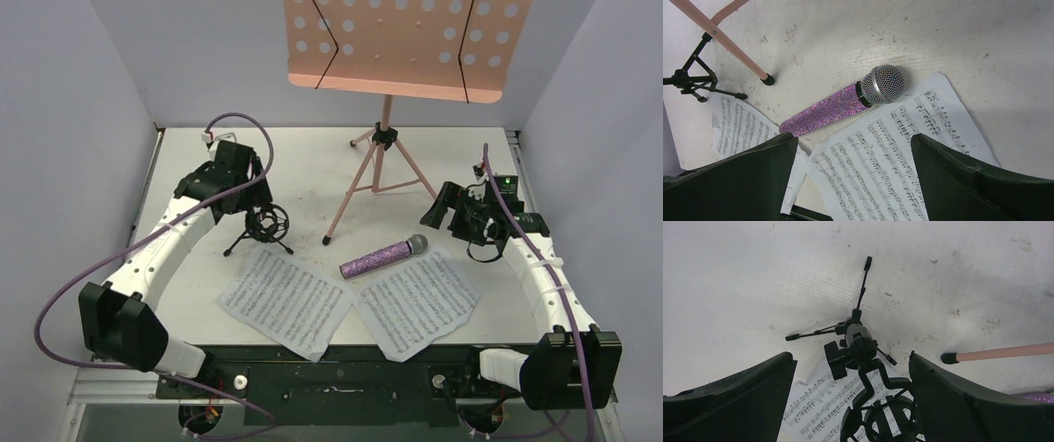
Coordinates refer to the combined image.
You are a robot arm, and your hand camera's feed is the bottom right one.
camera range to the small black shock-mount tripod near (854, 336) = 6 in
